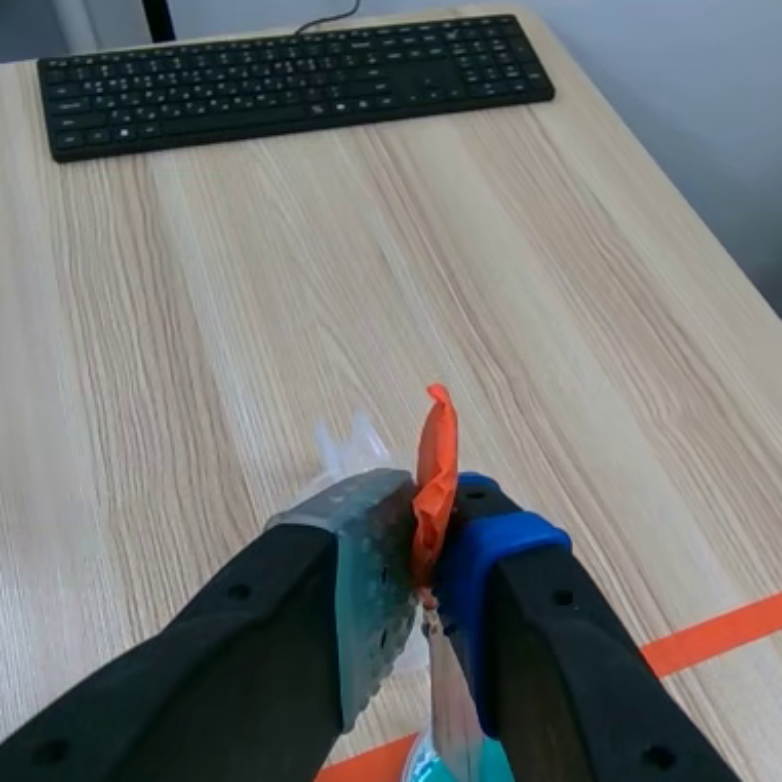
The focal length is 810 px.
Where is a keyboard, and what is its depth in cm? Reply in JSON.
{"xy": [282, 85], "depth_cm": 66.9}
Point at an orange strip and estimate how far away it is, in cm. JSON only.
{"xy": [370, 772], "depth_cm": 39.9}
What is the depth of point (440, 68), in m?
0.707
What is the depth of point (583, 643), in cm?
8.1
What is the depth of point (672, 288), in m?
0.610
